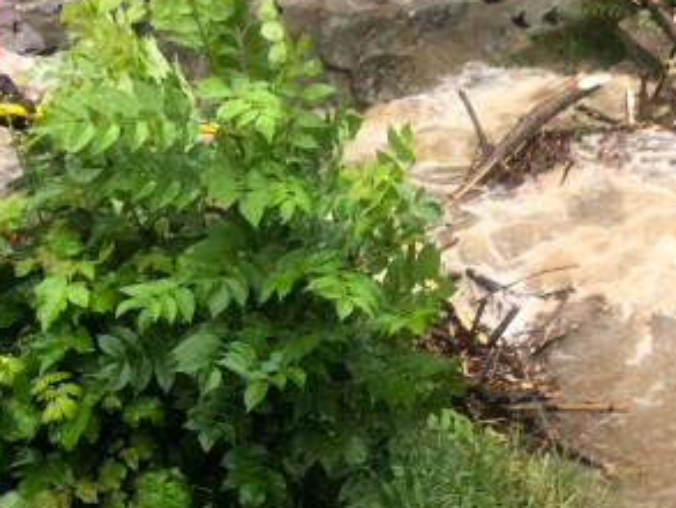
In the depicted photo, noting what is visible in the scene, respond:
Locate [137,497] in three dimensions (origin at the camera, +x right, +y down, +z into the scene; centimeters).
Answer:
(-40, 48, 251)

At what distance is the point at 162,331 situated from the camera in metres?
2.54

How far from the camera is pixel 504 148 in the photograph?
6.85 metres

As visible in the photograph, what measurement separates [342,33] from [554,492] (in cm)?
581

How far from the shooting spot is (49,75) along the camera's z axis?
272 centimetres

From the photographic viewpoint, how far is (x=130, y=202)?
8.73ft

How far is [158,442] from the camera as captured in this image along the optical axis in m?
2.61

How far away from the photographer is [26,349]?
2558 mm

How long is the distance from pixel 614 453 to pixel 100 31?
2.28m

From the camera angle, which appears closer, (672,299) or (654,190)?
(672,299)

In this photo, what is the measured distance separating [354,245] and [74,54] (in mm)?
758

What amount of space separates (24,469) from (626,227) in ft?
12.7

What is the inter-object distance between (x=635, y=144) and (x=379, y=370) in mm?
4748

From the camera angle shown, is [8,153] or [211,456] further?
[8,153]

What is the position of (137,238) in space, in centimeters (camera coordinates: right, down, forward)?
(-43, -3, 269)

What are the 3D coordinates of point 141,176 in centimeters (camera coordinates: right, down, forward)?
(-38, -15, 246)

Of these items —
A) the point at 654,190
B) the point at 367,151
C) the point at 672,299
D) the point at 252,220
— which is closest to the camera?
the point at 252,220

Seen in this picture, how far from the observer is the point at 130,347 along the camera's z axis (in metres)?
2.51

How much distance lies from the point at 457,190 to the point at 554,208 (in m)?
0.60

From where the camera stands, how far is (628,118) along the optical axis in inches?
281

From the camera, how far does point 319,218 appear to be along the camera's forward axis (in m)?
2.57

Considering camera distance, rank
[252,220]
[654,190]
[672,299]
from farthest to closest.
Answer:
[654,190] > [672,299] > [252,220]
